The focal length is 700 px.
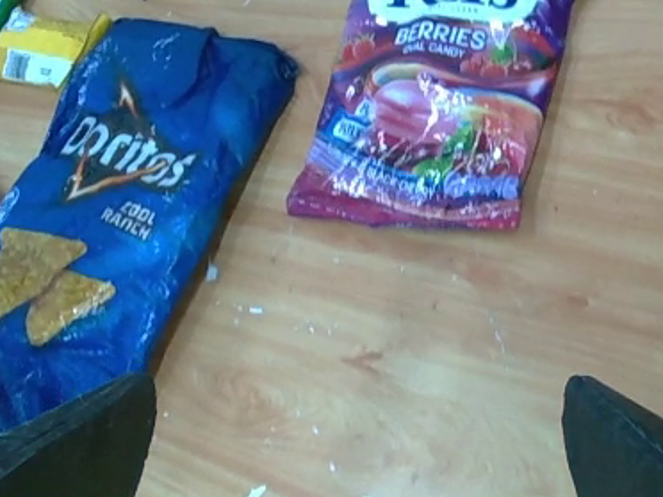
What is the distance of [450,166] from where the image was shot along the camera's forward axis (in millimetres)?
358

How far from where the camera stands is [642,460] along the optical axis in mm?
100

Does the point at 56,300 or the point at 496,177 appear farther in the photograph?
the point at 56,300

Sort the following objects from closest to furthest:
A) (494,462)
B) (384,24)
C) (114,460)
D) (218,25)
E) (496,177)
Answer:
(114,460), (494,462), (496,177), (384,24), (218,25)

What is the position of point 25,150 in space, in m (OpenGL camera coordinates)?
(-0.221, 0.070, -0.528)

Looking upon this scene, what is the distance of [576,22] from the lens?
1.231 ft

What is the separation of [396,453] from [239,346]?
0.11 metres

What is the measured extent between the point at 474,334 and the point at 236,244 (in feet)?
0.51

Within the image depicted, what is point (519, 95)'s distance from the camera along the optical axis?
35.2 centimetres

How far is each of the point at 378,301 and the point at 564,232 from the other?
101 millimetres

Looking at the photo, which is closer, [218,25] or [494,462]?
[494,462]

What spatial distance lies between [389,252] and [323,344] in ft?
0.20

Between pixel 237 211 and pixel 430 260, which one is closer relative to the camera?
pixel 430 260

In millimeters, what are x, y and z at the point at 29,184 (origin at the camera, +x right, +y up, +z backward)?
(-195, 41, -469)

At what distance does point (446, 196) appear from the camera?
0.36 meters

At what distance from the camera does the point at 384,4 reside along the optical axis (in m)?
0.40

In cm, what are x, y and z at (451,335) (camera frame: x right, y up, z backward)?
(6.1, -4.4, -34.3)

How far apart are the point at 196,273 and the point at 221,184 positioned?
0.06 metres

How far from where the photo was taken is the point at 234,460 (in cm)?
36.9

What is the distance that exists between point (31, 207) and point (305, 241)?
7.28 inches

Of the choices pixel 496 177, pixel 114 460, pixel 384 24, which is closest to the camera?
pixel 114 460

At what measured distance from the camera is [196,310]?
414mm

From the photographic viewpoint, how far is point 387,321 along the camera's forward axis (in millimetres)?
360
